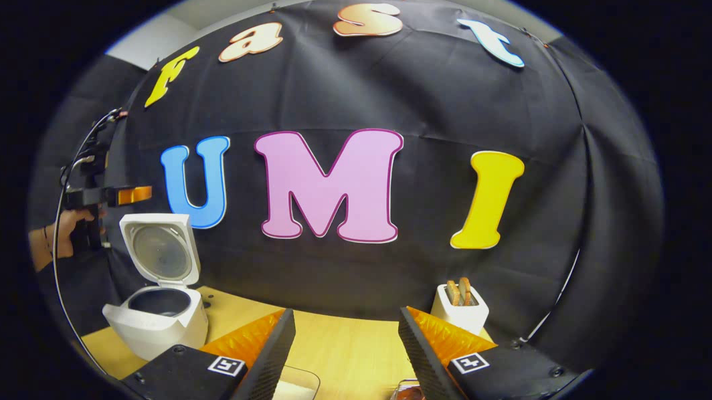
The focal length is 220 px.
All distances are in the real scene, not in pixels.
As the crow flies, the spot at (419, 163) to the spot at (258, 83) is 495mm.
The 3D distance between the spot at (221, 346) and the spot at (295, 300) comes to 645mm.
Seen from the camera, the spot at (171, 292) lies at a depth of 372mm.
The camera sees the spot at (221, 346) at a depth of 68mm.
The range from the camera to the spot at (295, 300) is 624mm.
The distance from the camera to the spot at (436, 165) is 481mm.
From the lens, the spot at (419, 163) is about 484mm away.
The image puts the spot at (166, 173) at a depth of 508mm.
